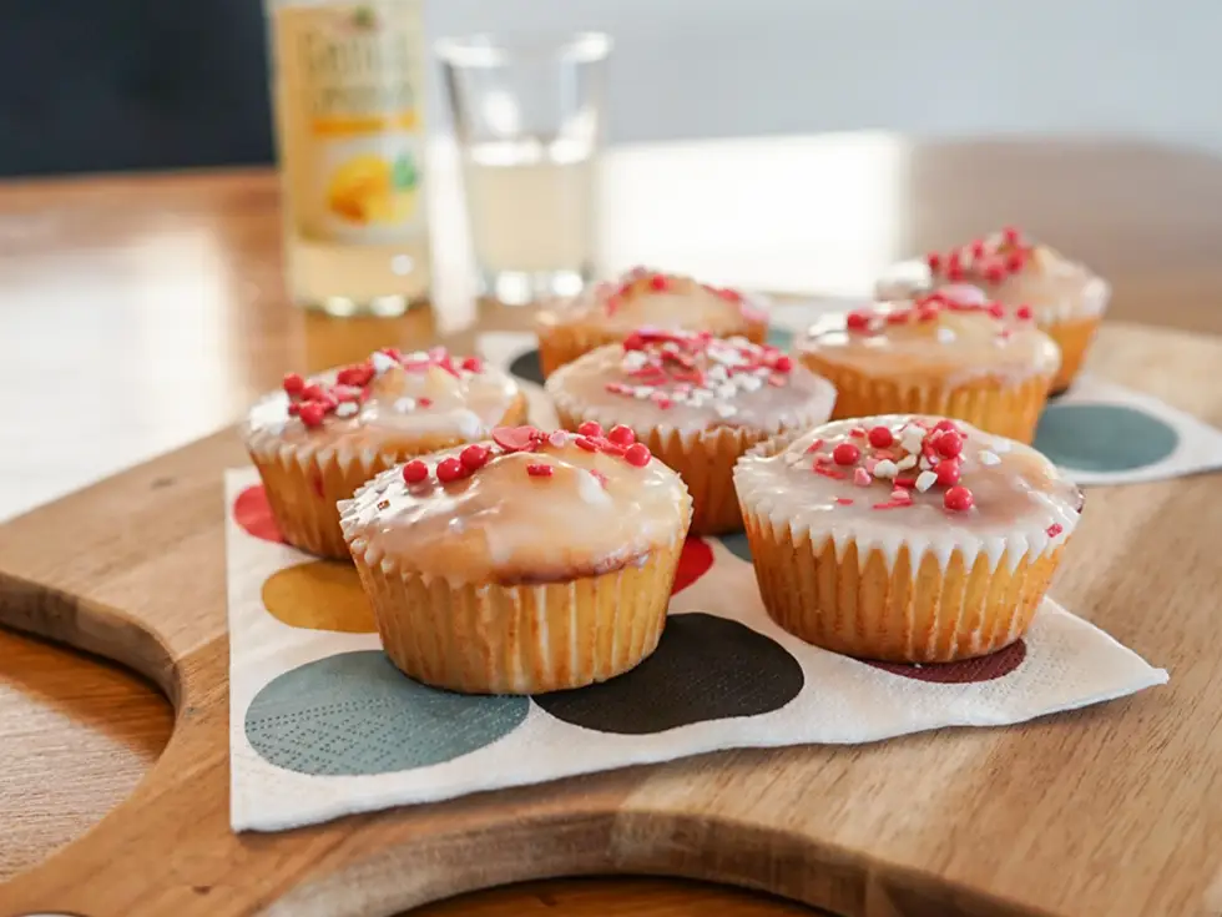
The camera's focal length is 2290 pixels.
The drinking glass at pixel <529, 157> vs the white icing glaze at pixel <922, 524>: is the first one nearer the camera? no
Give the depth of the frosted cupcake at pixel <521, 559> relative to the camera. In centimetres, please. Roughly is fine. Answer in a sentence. The distance from the camera to the frosted cupcake at pixel <521, 559> comes out to 45 centimetres.
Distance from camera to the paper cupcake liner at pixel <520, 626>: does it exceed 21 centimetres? yes
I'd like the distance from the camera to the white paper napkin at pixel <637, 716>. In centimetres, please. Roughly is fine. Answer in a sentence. The white paper napkin at pixel <637, 716> has a depth from the camera of 45 centimetres.
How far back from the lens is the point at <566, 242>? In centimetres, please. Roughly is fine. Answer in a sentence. The point at <566, 242> lies at roughly 75 centimetres from the camera.
